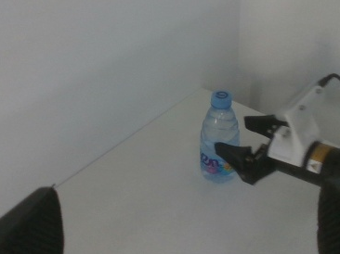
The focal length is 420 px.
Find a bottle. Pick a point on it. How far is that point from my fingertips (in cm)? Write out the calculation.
Where the fingertips would meet: pixel (190, 215), depth: about 11.9 cm
Bottle: pixel (218, 139), depth: about 65.7 cm
Forward = object depth - fingertip depth = 65.7 - 11.9 = 53.8 cm
Right of the fingertips: about 6.3 cm
Down from the fingertips: about 2.2 cm
Distance = sqrt(forward^2 + right^2 + down^2) = sqrt(53.8^2 + 6.3^2 + 2.2^2) = 54.2 cm
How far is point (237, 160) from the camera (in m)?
0.596
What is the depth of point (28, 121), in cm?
65.8
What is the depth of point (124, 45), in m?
0.746
